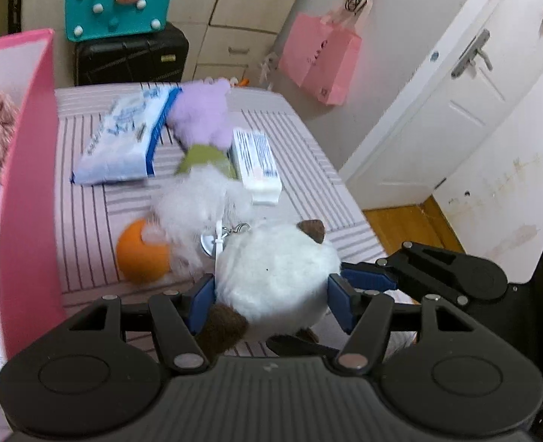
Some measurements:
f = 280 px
Which of the spot at pixel column 435, row 285 or the striped table at column 82, row 215 is the shorter distance from the camera? The spot at pixel column 435, row 285.
Which is the more distant of the spot at pixel column 286, row 167 and the spot at pixel column 127, row 271? The spot at pixel column 286, row 167.
Please compute the straight-line distance between the striped table at column 82, row 215 and the spot at pixel column 159, row 111. 11.3 centimetres.
